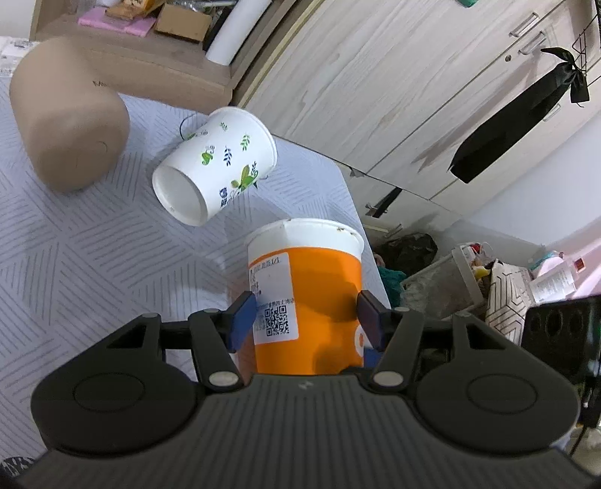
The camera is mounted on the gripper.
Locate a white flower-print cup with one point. (213, 169)
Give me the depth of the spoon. I can't find the spoon in this picture.
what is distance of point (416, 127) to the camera 56.6 centimeters
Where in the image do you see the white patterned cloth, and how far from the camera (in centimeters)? (74, 263), 12.0 centimeters
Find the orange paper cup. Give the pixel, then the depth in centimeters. (308, 297), 13.5 centimeters
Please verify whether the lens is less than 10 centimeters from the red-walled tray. I don't see a red-walled tray.
